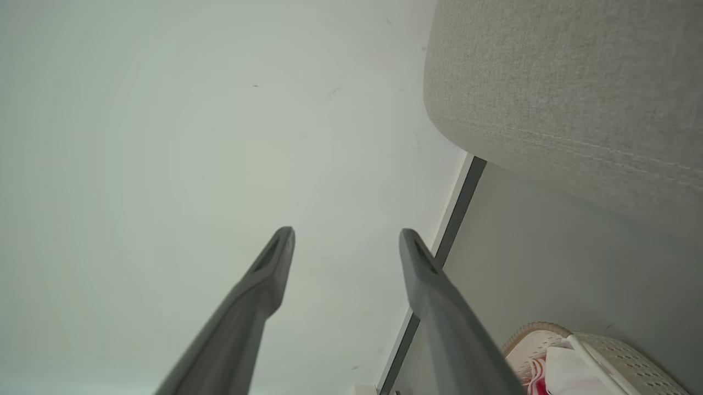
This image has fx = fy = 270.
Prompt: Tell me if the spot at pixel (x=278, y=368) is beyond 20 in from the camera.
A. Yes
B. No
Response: A. Yes

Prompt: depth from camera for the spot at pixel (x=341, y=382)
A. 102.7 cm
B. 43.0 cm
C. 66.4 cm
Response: A. 102.7 cm

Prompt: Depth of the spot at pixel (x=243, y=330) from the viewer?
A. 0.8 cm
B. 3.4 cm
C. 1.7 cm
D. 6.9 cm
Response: D. 6.9 cm

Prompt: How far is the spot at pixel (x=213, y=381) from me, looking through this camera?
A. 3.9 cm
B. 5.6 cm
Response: B. 5.6 cm

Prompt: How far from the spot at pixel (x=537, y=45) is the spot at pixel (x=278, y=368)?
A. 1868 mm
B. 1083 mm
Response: B. 1083 mm

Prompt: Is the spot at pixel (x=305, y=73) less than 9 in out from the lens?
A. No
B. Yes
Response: A. No

